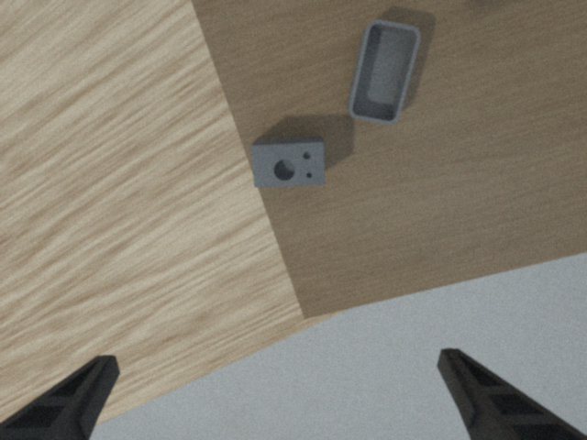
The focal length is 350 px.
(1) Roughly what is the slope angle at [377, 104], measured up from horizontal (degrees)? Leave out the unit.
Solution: 0
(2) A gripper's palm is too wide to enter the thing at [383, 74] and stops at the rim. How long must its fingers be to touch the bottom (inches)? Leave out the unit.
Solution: 1
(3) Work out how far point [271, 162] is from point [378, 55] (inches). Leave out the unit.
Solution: 5
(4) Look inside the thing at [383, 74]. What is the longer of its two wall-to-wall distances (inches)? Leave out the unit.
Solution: 3
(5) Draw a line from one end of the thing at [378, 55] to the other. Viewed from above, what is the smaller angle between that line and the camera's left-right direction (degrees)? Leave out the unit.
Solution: 80
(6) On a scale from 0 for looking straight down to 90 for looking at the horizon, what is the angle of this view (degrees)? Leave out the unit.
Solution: 21
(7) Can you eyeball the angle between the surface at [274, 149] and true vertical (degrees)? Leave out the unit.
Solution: 89
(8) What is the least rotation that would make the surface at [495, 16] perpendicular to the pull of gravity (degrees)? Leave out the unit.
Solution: 0
